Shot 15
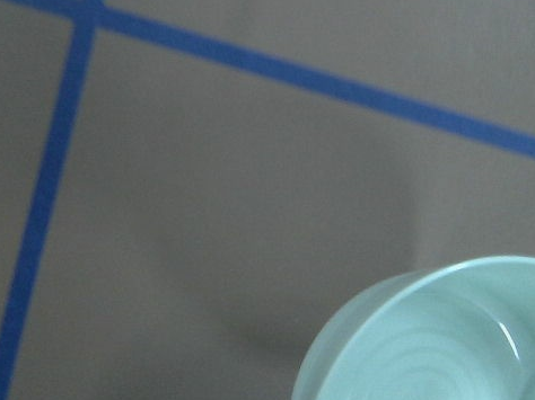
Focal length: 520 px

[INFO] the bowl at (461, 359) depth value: 225 mm
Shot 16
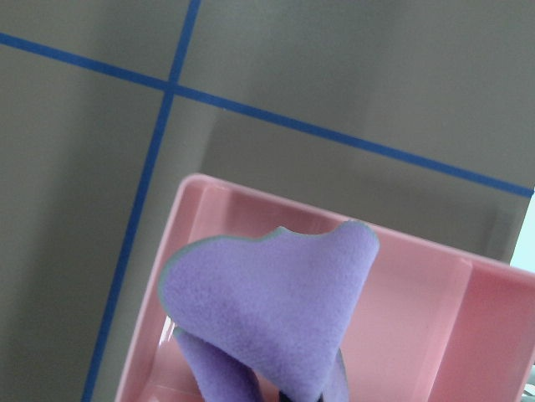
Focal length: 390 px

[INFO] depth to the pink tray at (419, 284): 418 mm
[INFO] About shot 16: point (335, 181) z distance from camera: 407 mm
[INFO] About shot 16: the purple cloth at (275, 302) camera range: 169 mm
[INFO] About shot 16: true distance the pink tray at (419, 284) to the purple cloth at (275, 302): 299 mm
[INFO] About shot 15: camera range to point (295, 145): 231 mm
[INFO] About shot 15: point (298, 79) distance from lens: 231 mm
